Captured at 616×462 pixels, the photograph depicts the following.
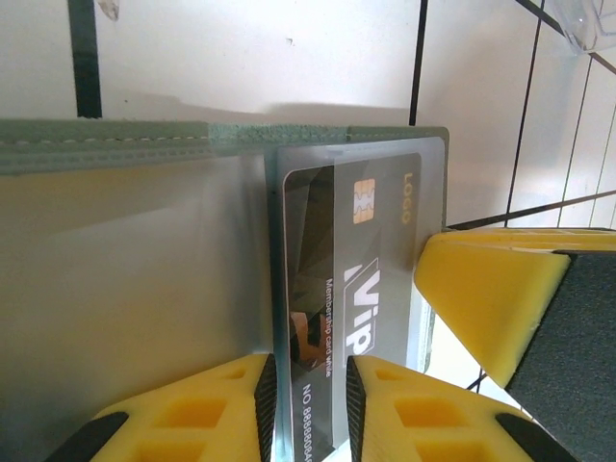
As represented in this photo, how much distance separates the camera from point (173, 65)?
0.074 metres

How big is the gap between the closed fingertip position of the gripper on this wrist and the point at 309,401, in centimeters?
1.4

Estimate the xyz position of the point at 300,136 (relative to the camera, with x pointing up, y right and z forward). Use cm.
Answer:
(2.4, -0.1, 9.5)

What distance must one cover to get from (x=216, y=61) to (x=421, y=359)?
0.391 ft

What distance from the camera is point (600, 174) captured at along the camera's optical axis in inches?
13.06

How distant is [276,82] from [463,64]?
91 millimetres

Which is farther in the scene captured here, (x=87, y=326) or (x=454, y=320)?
(x=454, y=320)

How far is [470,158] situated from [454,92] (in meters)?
0.032

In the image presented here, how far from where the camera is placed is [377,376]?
77 millimetres

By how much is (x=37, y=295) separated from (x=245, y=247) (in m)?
0.040

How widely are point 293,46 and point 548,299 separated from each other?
0.083m

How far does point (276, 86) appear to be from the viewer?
90 mm

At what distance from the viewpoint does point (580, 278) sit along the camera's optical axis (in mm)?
82

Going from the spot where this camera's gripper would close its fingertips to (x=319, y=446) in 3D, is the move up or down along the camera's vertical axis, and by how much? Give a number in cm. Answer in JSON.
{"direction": "down", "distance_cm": 2.7}

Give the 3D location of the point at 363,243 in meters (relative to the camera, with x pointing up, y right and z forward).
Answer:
(-0.003, 0.016, 0.105)

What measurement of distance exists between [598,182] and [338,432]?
34.7 centimetres

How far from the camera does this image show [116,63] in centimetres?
6.7

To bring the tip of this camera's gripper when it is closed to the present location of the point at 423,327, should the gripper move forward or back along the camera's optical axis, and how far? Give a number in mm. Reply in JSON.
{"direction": "forward", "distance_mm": 42}

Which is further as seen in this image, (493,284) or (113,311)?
(493,284)

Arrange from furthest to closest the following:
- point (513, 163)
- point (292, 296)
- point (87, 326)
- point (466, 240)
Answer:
point (513, 163) → point (466, 240) → point (292, 296) → point (87, 326)

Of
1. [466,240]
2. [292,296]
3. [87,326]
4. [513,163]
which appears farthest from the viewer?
[513,163]

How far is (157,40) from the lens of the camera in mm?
71

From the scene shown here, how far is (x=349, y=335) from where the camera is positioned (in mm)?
108

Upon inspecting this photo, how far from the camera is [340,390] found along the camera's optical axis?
11.0 centimetres

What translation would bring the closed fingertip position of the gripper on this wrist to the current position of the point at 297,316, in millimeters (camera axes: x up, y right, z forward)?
(14, -3, 0)

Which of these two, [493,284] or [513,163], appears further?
[513,163]

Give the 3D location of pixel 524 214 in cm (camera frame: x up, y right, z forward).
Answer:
(1.1, 12.8, 22.2)
